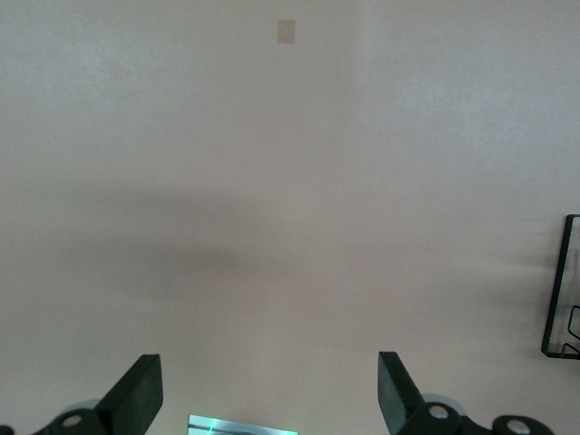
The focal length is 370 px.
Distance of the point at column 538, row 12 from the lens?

47.5 cm

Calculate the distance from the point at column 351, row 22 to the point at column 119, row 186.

41.4 cm

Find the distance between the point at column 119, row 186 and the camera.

56.9 cm

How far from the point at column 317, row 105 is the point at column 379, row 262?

25.0 cm

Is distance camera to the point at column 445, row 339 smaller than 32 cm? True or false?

False

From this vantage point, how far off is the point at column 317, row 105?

52.1 cm

